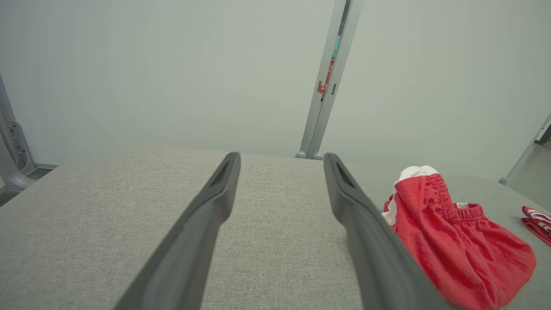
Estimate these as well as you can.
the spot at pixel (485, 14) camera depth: 0.628 m
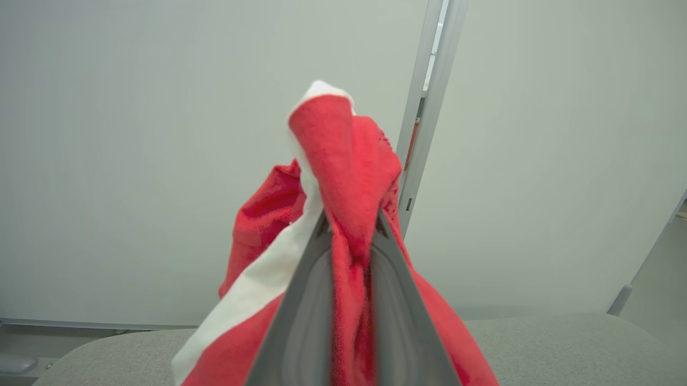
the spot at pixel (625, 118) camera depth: 0.668 m
